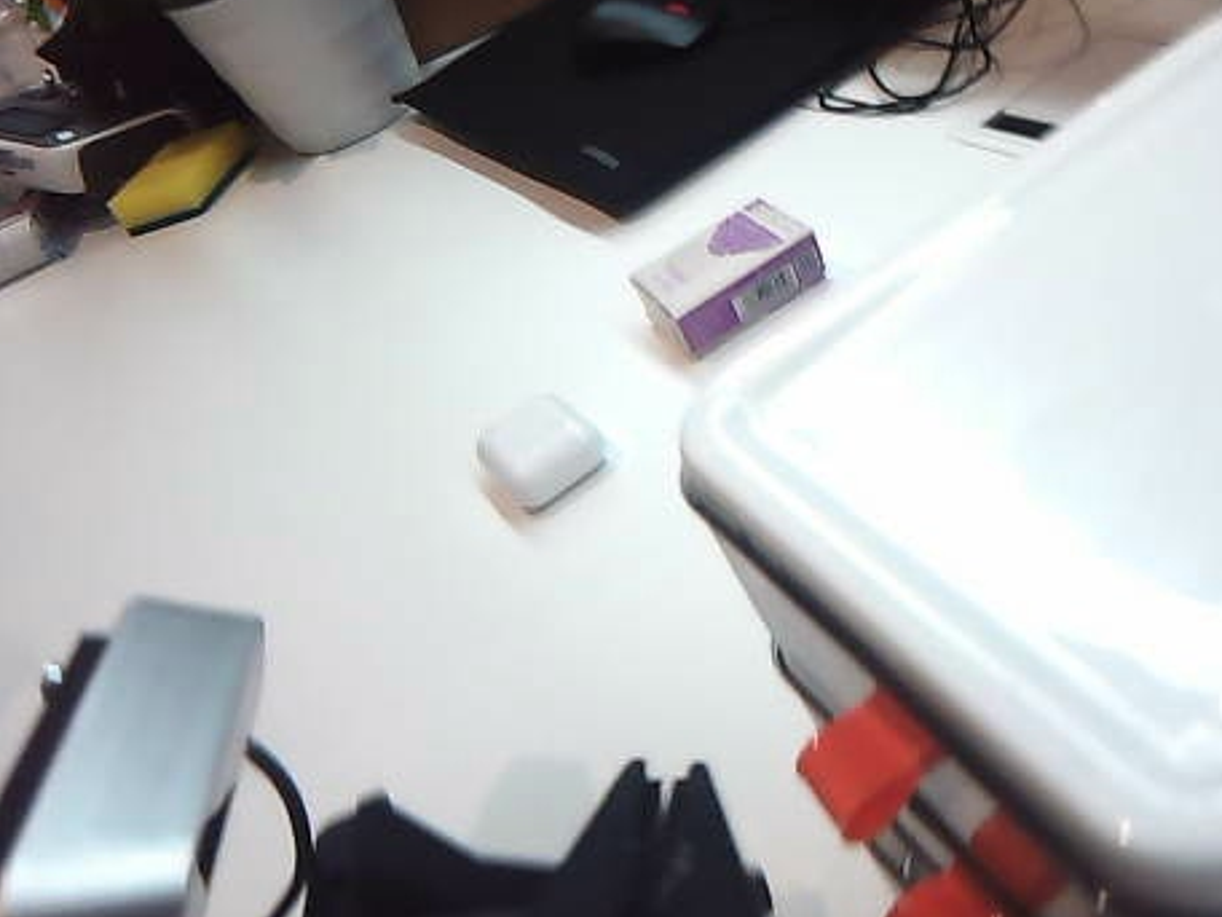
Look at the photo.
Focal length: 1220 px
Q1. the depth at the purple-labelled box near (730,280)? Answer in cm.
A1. Around 52.1cm.

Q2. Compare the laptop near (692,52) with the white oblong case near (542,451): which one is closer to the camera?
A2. The white oblong case is closer.

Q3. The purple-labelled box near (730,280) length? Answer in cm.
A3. close to 7.9cm

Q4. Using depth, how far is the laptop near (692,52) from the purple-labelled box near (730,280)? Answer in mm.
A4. I'd say 283mm.

